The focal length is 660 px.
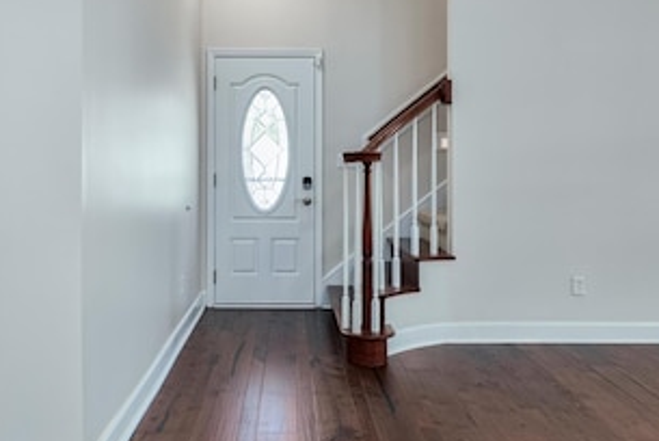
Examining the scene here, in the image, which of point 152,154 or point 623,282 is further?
point 623,282

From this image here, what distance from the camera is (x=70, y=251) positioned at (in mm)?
2036

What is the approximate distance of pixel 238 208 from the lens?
5.12 m

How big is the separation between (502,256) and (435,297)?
0.51 metres

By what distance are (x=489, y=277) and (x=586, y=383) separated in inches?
36.3

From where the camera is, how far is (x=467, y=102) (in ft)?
14.3

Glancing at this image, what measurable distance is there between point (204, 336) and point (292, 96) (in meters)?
1.94

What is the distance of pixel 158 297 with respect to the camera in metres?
3.38

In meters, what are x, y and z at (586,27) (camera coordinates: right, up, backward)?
(1.60, 1.24, -4.40)

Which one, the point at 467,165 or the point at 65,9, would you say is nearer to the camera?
the point at 65,9

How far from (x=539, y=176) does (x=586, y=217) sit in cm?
39

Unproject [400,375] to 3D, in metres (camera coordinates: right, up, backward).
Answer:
(0.36, -0.81, -3.76)

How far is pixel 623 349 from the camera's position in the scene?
14.5 ft

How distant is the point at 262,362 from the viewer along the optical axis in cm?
386

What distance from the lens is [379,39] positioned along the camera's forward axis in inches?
203

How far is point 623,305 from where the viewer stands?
4588 mm

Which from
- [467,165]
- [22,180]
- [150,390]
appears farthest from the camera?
[467,165]

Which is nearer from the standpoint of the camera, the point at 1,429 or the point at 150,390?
the point at 1,429

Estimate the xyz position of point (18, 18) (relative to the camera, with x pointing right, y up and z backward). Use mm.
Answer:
(-954, 617, -1880)

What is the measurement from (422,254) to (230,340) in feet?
4.49

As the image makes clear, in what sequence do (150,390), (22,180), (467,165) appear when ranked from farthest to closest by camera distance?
(467,165) → (150,390) → (22,180)

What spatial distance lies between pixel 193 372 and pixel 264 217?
1.77 metres

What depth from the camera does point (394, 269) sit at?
428 cm
